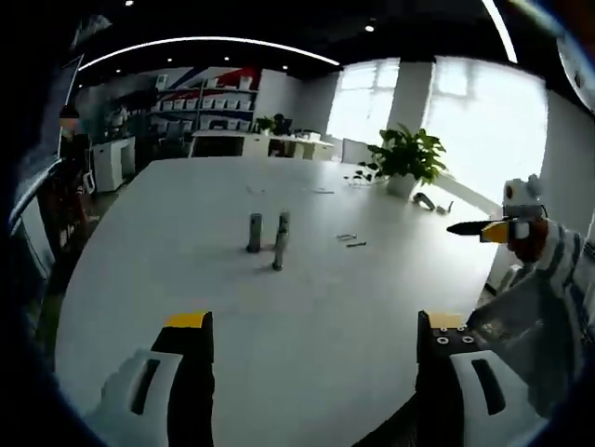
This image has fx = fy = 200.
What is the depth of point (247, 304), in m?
0.215
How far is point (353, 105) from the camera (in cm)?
326.2
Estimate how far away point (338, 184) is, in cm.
59.9
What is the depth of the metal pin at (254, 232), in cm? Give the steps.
Real size: about 6.0 cm
Edge pixels: (252, 253), (256, 214)
Size in pixels = sqrt((256 - 252)^2 + (253 - 214)^2) = 39 px
Distance = focal length * real size / size in pixels = 200 * 6.0 / 39 = 30.8 cm
